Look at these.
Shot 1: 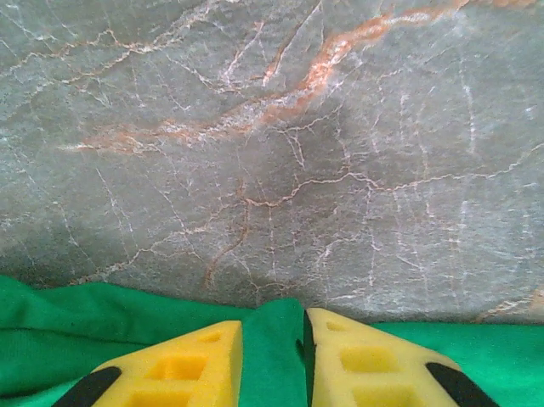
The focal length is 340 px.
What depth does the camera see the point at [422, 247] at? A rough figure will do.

About 12cm from the camera.

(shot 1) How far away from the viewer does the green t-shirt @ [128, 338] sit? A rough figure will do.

Approximately 13cm.

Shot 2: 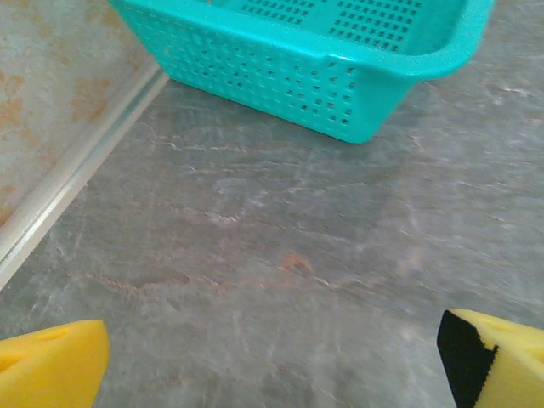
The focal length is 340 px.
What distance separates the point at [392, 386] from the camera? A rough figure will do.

The point at [392, 386] sits about 18cm away.

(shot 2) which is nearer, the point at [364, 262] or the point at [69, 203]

Going with the point at [364, 262].

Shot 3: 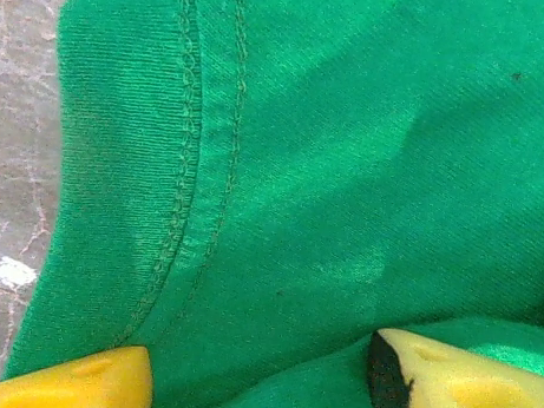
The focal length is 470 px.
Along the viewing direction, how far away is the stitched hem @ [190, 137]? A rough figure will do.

Depth: 8cm.

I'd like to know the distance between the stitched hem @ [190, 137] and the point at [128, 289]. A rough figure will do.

About 3cm, straight-line.

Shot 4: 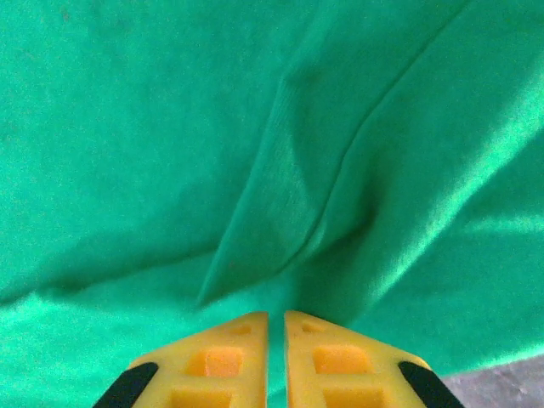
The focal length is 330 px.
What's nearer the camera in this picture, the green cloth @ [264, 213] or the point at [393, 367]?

The point at [393, 367] is closest.

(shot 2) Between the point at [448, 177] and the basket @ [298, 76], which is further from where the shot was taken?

The more distant is the point at [448, 177].

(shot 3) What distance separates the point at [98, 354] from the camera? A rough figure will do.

Its depth is about 8cm.

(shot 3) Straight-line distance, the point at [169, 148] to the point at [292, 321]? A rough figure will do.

Close to 4cm.

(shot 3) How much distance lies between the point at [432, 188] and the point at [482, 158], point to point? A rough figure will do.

The distance is about 1cm.

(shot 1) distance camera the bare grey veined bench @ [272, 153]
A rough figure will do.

Somewhere near 12cm.

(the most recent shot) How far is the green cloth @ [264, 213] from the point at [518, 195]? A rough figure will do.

About 6cm apart.

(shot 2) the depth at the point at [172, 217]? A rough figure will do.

Close to 24cm.

